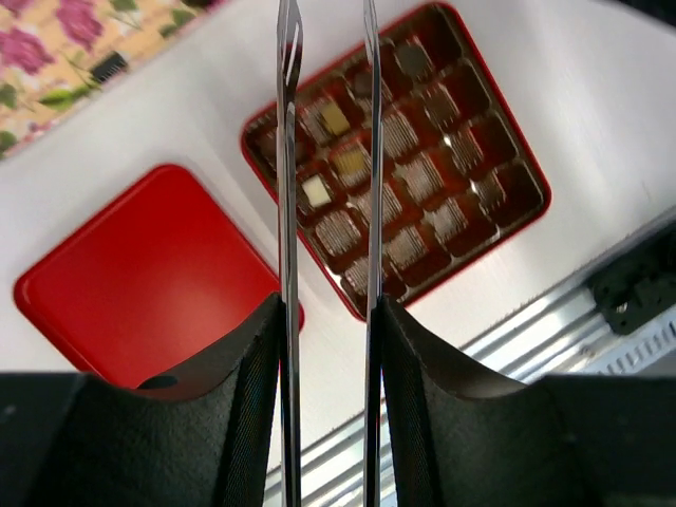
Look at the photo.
Measured at the fingertips, my distance to the red lid is 258 mm.
Measured at the fingertips, my distance to the brown insert near (x=466, y=184) is 217 mm.
Measured at the fingertips, my distance to the flowered tray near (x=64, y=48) is 322 mm.
